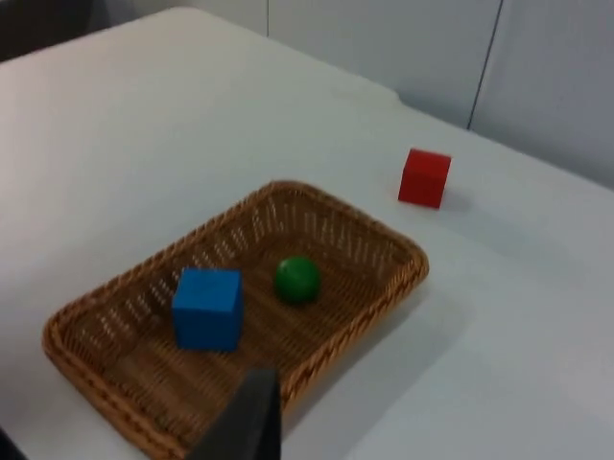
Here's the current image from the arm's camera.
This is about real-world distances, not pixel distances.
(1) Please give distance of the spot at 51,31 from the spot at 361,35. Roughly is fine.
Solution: 97 cm
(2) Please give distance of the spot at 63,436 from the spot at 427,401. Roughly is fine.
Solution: 29 cm
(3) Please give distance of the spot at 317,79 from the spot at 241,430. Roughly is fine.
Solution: 90 cm
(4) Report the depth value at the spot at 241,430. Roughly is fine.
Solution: 9 cm
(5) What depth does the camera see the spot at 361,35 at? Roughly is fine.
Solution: 91 cm
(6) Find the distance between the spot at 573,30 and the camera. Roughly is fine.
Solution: 71 cm
